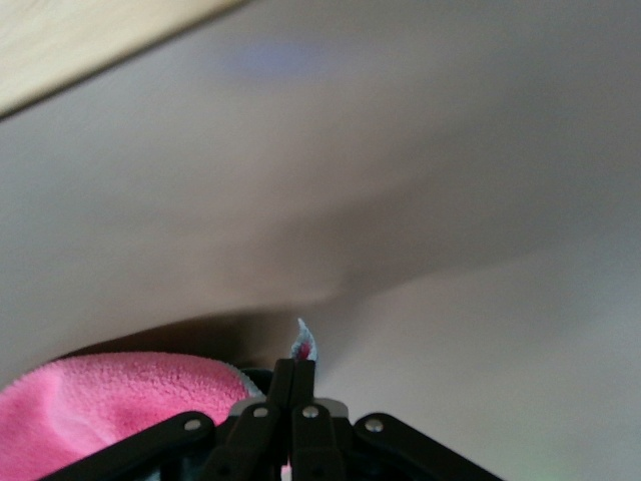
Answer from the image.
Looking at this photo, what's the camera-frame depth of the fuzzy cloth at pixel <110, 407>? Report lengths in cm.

I'd say 18 centimetres.

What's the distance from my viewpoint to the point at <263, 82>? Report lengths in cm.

Roughly 15 centimetres from the viewpoint.

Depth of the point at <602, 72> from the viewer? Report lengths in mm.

160 millimetres from the camera.

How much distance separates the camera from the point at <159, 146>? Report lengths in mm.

158 millimetres from the camera.

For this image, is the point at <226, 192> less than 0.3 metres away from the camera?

yes

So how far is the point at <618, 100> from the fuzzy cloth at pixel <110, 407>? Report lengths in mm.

Approximately 270 millimetres.

